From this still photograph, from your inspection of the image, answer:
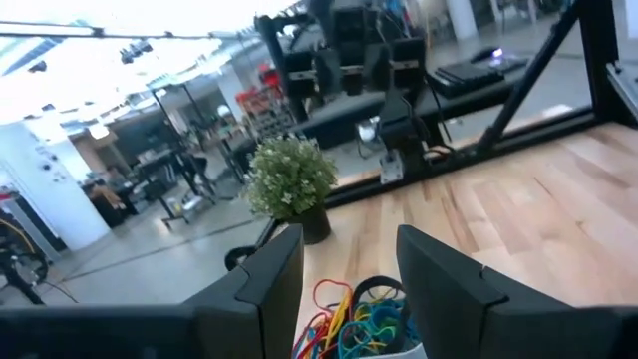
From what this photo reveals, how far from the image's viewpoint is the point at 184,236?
373.7 centimetres

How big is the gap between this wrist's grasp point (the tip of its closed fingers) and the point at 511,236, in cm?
41.0

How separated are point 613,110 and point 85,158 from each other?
554.0 cm

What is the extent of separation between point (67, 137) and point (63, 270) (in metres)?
1.804

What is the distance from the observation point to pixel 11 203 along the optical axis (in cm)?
397.5

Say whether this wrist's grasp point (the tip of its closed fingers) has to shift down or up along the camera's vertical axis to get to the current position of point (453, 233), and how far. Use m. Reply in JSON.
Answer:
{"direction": "down", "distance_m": 0.060}

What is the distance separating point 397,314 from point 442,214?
0.861ft

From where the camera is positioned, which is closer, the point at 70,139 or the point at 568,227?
the point at 568,227

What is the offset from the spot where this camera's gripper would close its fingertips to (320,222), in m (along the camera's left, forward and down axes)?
(0.013, 0.522, 0.060)

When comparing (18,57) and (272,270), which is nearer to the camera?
(272,270)

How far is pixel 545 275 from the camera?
0.357 meters

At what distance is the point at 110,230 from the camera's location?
4.833 meters

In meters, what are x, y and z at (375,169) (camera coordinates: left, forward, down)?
(-0.139, 0.840, -0.035)

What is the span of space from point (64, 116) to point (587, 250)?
18.408 ft

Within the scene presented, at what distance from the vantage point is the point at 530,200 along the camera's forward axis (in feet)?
1.586

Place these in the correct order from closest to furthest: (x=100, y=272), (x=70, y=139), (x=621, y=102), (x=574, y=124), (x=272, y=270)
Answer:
(x=272, y=270) → (x=621, y=102) → (x=574, y=124) → (x=100, y=272) → (x=70, y=139)

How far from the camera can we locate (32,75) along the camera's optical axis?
160.18 inches

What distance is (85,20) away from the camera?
3.923 metres

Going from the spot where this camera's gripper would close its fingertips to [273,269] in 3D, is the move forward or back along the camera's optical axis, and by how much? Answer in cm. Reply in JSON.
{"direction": "back", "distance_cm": 3.7}

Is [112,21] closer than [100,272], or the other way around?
[100,272]

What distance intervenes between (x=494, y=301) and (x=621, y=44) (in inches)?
27.74

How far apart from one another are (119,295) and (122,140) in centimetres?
243.2

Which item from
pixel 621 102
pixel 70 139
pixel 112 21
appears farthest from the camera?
pixel 70 139

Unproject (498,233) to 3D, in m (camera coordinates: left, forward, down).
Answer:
(-0.249, 0.450, 0.072)

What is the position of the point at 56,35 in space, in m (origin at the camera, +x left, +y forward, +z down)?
(3.246, 3.905, -1.798)

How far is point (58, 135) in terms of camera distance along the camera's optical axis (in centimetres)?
436.1

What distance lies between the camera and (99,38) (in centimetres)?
415.1
